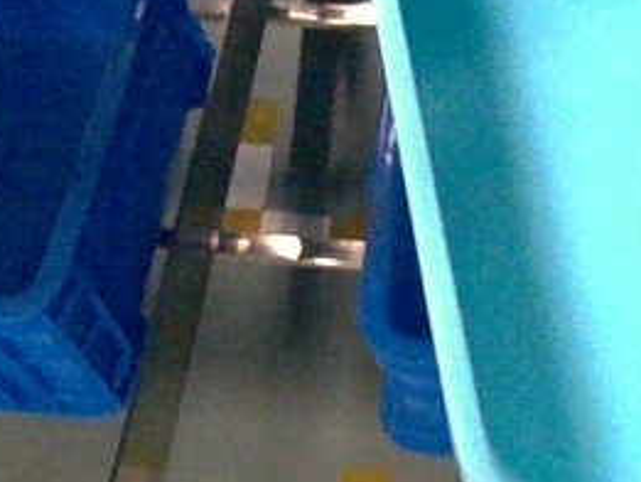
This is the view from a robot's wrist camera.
Camera-wise, the spot at pixel (590, 11) or the spot at pixel (632, 394), which is closer? Reply in plain English.
When the spot at pixel (590, 11) and the spot at pixel (632, 394) are compared by distance to the camera, the closer is the spot at pixel (632, 394).
What's the distance from my viewpoint to the spot at pixel (136, 232)? Reply in plain English.
Measured from the camera, the spot at pixel (136, 232) is 25.2 in away.
Please report the distance between the lens and the spot at pixel (588, 141). Reply in plain English.
From the viewpoint of this photo, the spot at pixel (588, 141) is 9.9 in away.
Checking: how far is the spot at pixel (18, 301) from the spot at pixel (588, 141)? Reply in plain English.
The distance of the spot at pixel (18, 301) from the spot at pixel (588, 141) is about 14.5 in.
